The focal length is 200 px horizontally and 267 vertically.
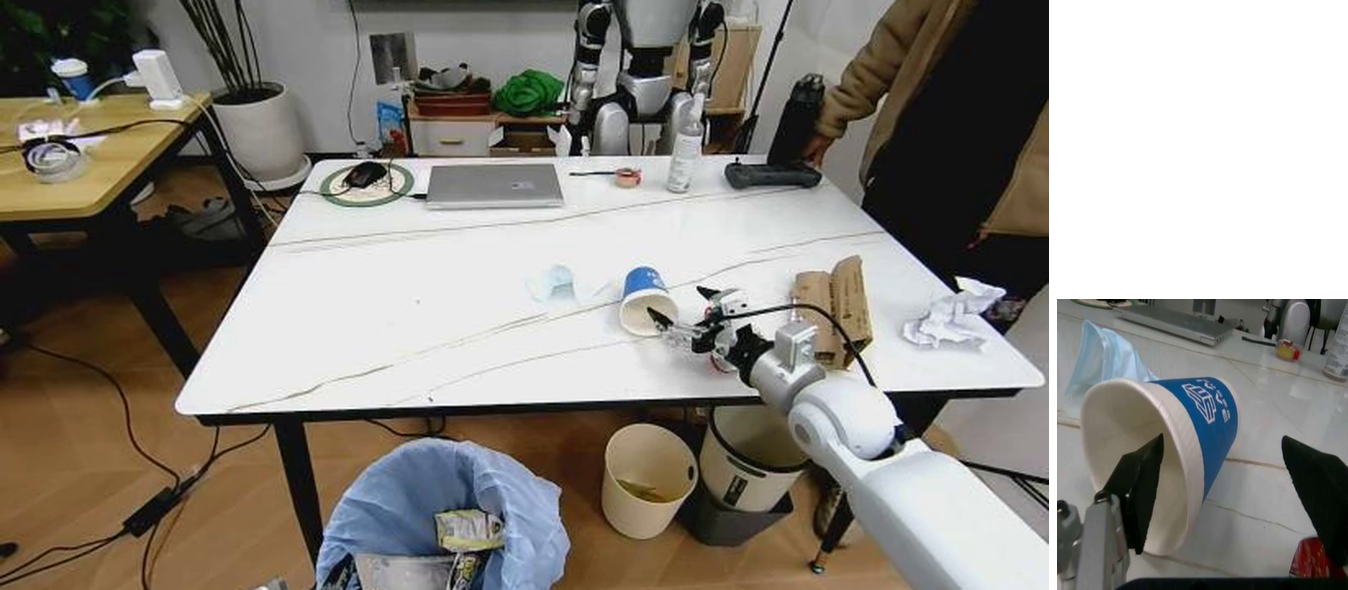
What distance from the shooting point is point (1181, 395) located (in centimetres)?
12.1

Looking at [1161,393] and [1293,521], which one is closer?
[1161,393]

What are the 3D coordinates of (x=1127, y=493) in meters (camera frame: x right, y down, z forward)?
(-0.033, 0.016, 0.086)

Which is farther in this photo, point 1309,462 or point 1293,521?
point 1293,521

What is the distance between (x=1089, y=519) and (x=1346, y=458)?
0.277 m

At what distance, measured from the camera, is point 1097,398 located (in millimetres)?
127

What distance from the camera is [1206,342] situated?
47.5 centimetres

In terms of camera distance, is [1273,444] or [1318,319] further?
[1318,319]

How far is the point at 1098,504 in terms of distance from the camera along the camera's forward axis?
76 millimetres

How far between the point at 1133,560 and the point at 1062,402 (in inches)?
7.53

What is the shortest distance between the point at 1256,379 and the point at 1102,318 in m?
0.430

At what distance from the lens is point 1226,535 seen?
15.0cm

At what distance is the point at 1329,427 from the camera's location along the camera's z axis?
0.288 meters

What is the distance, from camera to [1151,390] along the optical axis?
110 mm

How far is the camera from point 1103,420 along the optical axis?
0.462ft

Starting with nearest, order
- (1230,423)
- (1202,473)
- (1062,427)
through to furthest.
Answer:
(1202,473) → (1230,423) → (1062,427)

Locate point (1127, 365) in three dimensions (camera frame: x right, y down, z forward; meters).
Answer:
(-0.088, -0.069, 0.229)

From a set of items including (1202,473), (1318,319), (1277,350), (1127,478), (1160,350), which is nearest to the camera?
(1127,478)

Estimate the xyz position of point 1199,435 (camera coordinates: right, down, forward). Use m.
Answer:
(-0.002, -0.004, 0.117)

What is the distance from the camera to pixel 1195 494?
0.353 feet

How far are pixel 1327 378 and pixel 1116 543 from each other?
1.668ft

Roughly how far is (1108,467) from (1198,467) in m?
0.082

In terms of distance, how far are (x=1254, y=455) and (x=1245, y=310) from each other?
214.1cm
